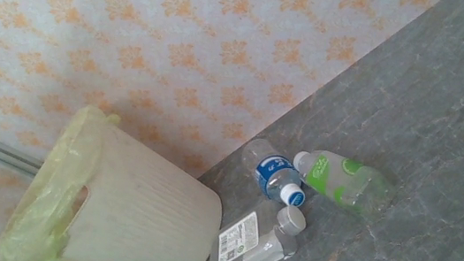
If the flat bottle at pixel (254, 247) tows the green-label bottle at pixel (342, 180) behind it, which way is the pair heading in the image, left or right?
Left
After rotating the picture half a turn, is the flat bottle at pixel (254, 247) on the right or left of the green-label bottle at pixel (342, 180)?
Right
